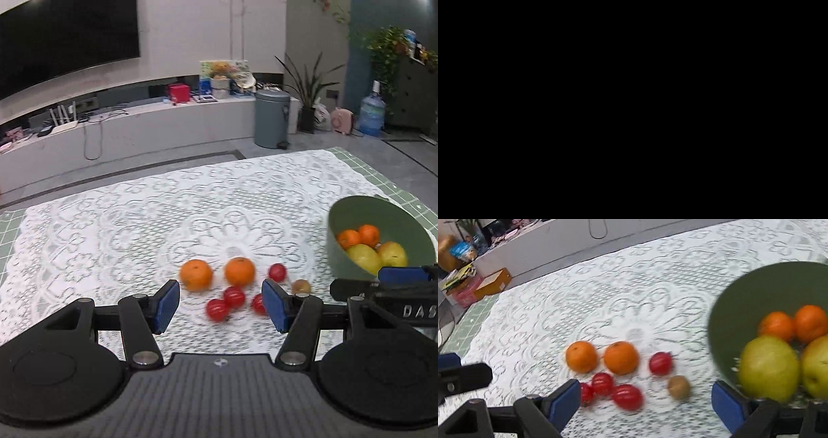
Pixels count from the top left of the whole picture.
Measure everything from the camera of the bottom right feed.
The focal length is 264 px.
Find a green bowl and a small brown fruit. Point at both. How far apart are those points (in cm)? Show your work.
Green bowl: pixel (809, 282), depth: about 26.6 cm
Small brown fruit: pixel (679, 387), depth: about 27.6 cm
Difference across the image: about 19.5 cm
Depth difference = 27.6 - 26.6 = 1.0 cm
Straight-line distance = sqrt(difference across the image^2 + depth difference^2) = sqrt(19.5^2 + 1.0^2) = 19.5 cm
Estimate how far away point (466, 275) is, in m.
1.854
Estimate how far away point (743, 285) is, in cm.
28.0
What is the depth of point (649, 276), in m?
0.498
